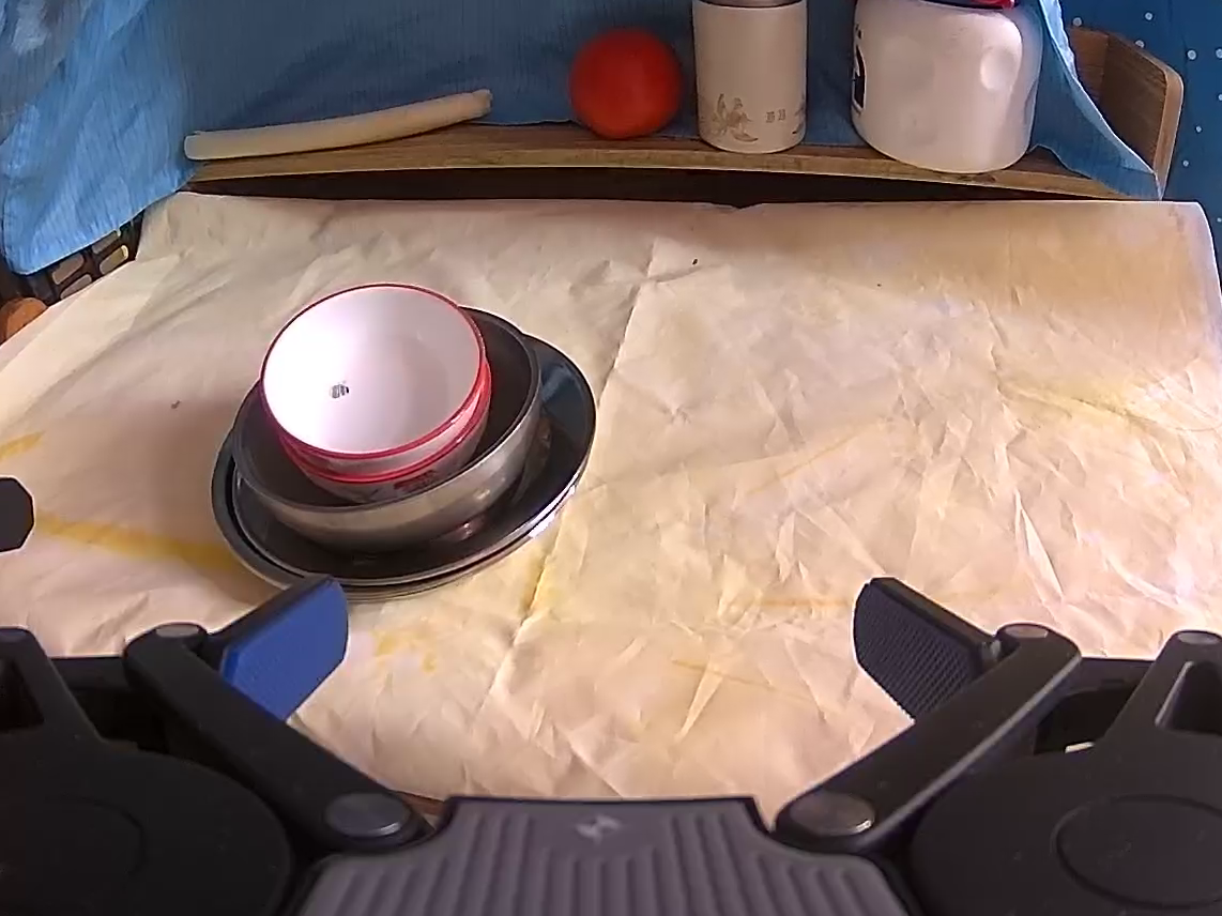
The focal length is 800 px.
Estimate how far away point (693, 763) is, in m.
0.221
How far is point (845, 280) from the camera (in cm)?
44.5
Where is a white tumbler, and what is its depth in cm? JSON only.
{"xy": [748, 9], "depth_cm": 39.0}
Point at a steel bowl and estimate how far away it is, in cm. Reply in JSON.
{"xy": [421, 516], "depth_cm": 27.0}
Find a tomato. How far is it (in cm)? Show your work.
Position in the image: (623, 86)
Edge pixels: (569, 84), (682, 84)
Apparent span = 682 - 569 = 113 px
Physical span ~ 6.9 cm
Depth = focal length * physical span / apparent span = 800 * 6.9 / 113 = 48.8 cm
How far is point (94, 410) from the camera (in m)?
0.394
